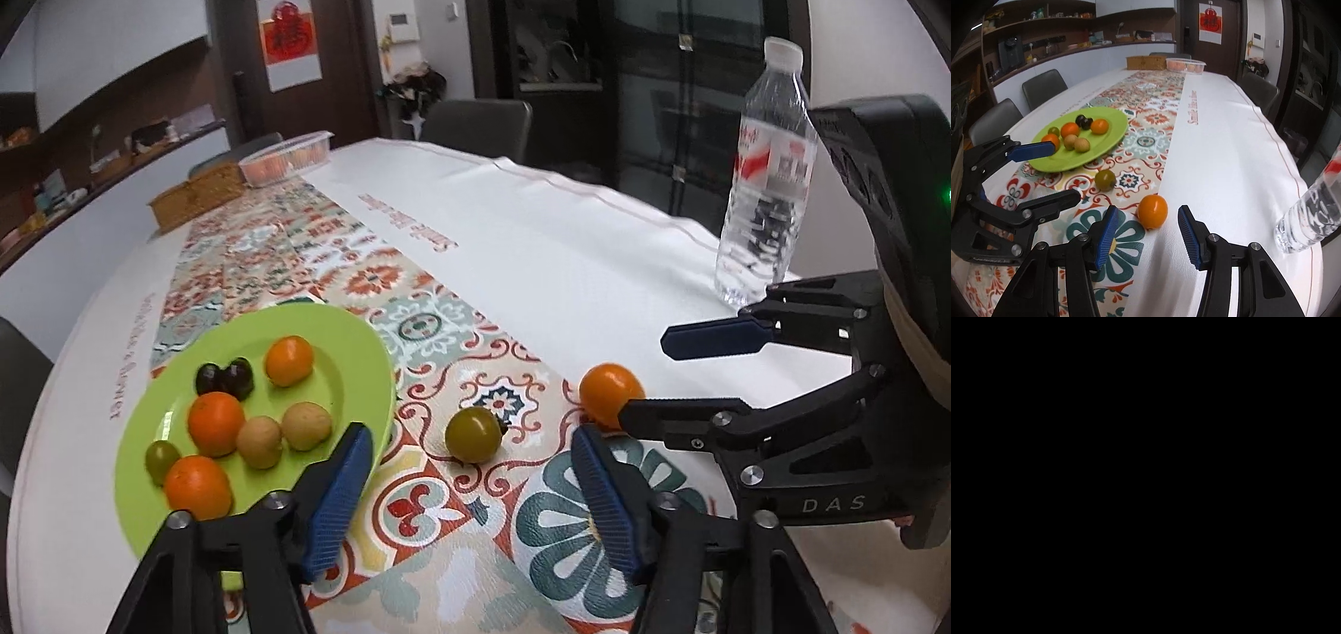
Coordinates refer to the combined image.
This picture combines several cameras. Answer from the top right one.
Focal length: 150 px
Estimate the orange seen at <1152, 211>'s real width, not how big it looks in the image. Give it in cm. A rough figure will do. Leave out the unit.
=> 3
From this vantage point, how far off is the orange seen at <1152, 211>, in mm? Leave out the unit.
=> 145
